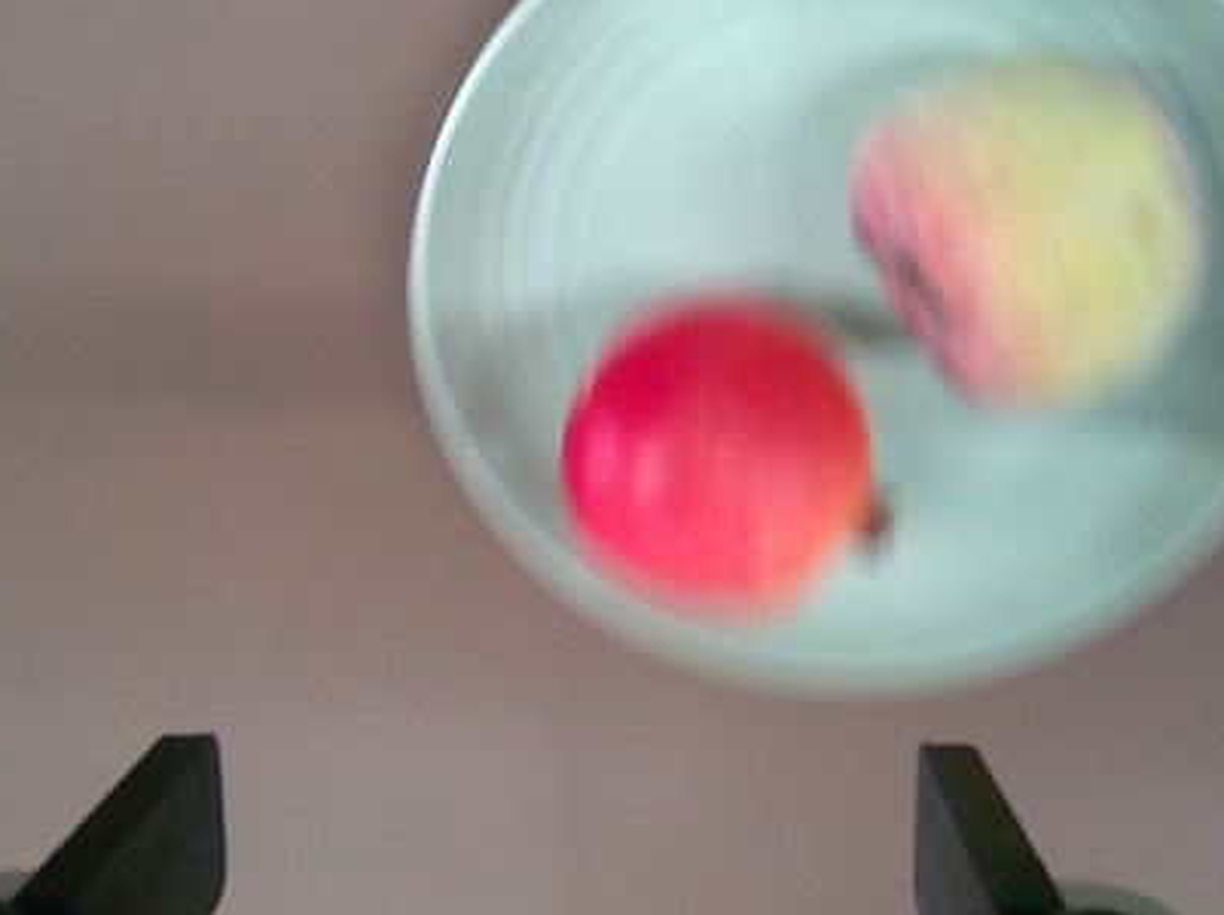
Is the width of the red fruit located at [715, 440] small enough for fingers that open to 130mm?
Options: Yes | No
Yes
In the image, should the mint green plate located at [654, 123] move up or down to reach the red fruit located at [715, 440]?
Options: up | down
down
